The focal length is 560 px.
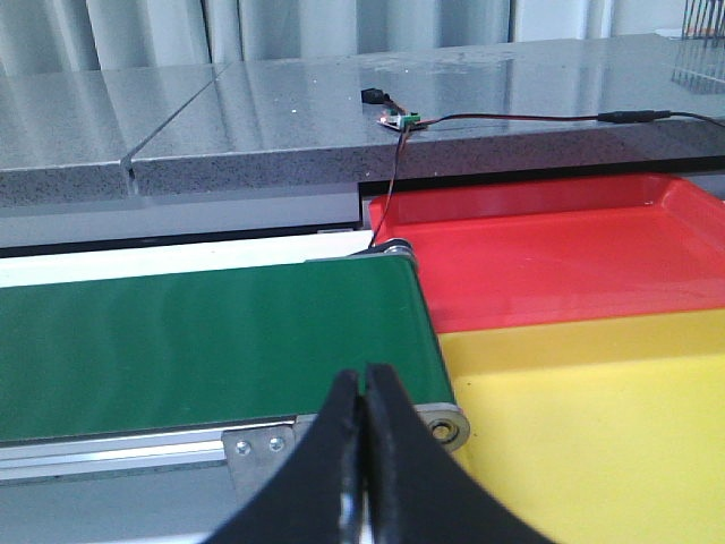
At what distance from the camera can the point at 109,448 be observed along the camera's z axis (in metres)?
0.259

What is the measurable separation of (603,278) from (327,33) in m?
0.860

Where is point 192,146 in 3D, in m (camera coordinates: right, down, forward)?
(-0.171, -0.115, 0.573)

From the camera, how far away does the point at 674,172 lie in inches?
23.42

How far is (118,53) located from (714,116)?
1028mm

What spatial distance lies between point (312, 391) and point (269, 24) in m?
1.004

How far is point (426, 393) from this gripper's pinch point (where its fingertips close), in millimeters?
157

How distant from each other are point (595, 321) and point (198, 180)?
1.256 feet

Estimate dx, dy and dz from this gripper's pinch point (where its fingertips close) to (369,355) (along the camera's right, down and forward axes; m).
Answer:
(0.003, 0.019, 0.179)

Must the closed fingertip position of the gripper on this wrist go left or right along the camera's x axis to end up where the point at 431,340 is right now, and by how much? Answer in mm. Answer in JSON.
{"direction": "right", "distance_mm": 36}

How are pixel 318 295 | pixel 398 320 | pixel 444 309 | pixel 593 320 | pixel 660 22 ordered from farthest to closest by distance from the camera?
1. pixel 660 22
2. pixel 444 309
3. pixel 593 320
4. pixel 318 295
5. pixel 398 320

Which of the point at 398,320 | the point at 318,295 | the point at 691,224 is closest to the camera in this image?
the point at 398,320

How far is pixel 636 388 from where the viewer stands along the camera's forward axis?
1.176 ft

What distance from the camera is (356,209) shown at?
597 millimetres

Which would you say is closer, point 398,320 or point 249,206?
point 398,320

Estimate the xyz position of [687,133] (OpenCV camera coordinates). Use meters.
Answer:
(0.322, -0.124, 0.553)

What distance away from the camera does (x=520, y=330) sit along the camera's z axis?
0.372m

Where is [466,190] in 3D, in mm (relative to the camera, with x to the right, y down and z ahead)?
(112, -71, 583)

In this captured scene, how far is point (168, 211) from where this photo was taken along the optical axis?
1.913 ft

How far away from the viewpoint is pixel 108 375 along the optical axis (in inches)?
11.59

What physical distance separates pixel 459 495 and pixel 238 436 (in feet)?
0.680

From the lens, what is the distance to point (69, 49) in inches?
43.24

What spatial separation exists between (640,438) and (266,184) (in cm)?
39.0

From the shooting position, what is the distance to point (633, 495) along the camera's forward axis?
289mm

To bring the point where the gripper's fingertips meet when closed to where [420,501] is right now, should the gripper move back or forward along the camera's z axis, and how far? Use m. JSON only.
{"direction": "back", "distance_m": 0.048}

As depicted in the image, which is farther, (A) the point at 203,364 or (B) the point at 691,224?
(B) the point at 691,224
